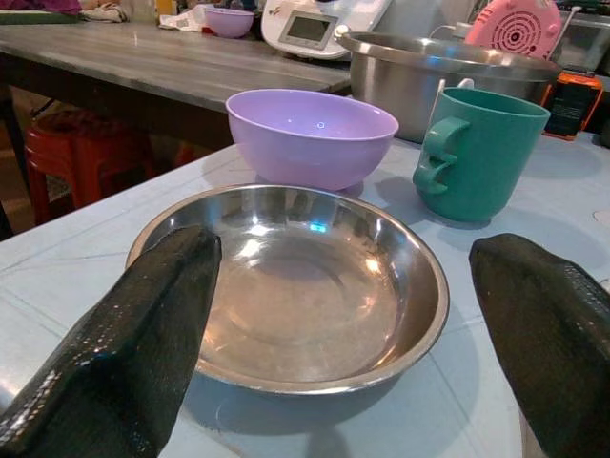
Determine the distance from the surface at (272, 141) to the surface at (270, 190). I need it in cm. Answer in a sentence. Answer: The distance of the surface at (272, 141) from the surface at (270, 190) is about 4.2 cm.
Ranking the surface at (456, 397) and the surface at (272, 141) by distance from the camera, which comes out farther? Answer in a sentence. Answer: When the surface at (456, 397) and the surface at (272, 141) are compared by camera distance, the farther is the surface at (272, 141).
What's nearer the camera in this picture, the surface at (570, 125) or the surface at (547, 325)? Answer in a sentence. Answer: Between the surface at (570, 125) and the surface at (547, 325), the one more in the foreground is the surface at (547, 325).
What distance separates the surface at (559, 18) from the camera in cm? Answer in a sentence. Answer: Seen from the camera, the surface at (559, 18) lies at a depth of 60.0 cm.
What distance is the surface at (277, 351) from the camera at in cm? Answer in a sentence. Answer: The surface at (277, 351) lies at roughly 18.3 cm from the camera.
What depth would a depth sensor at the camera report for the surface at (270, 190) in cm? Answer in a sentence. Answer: From where the picture was taken, the surface at (270, 190) is about 25.5 cm away.
